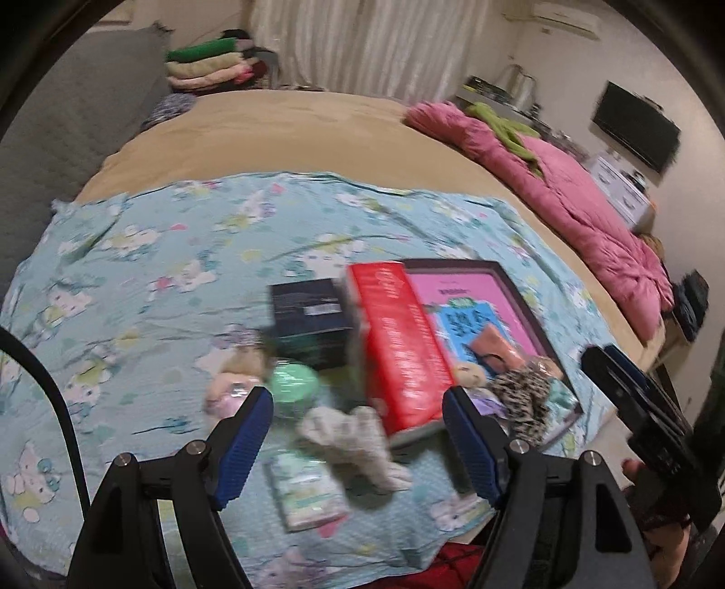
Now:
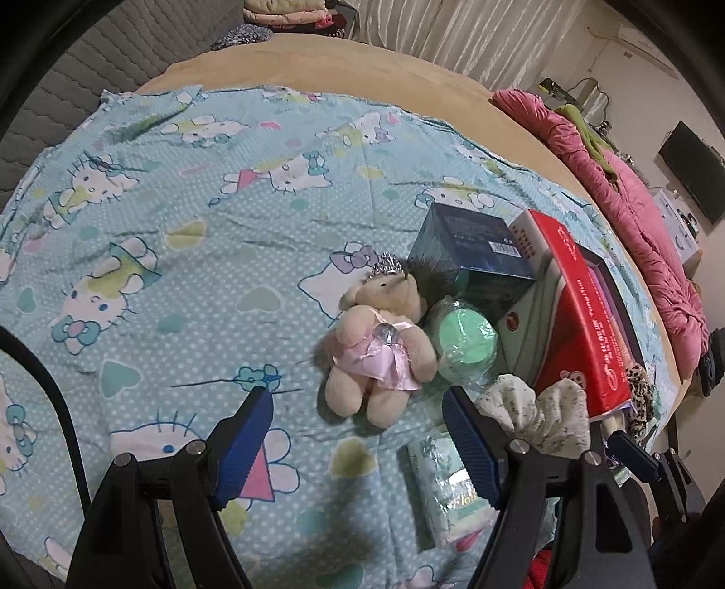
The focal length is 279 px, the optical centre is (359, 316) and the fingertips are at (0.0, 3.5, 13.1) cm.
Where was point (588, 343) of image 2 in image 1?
[386, 374]
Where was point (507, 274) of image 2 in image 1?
[318, 332]
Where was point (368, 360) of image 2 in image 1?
[225, 408]
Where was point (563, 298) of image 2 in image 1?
[368, 340]
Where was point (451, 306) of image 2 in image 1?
[276, 363]
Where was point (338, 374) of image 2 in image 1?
[216, 418]
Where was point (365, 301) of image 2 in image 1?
[227, 369]
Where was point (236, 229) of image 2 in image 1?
[157, 330]
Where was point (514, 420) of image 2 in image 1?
[324, 439]
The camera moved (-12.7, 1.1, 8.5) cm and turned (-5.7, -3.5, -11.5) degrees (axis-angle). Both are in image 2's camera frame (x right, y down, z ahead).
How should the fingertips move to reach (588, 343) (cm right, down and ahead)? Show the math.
In image 1: (386, 374)
Lens distortion: too large to triangulate
Depth by eye ≈ 14.0 cm
Right of the camera ≈ 15.4 cm
Down from the camera ≈ 1.8 cm
From the fingertips = (right, down, depth) - fingertips = (15.4, 1.8, 14.0) - (0.0, 3.5, 13.1) = (15.4, -1.7, 0.9) cm
If I closed now, would that point be between the fingertips? no
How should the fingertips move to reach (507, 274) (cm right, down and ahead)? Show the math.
In image 1: (318, 332)
Lens distortion: too large to triangulate
Depth by eye ≈ 17.5 cm
Right of the camera ≈ 10.4 cm
Down from the camera ≈ -3.0 cm
From the fingertips = (right, down, depth) - fingertips = (10.4, -3.0, 17.5) - (0.0, 3.5, 13.1) = (10.4, -6.5, 4.4) cm
If I closed now, would that point be between the fingertips? no
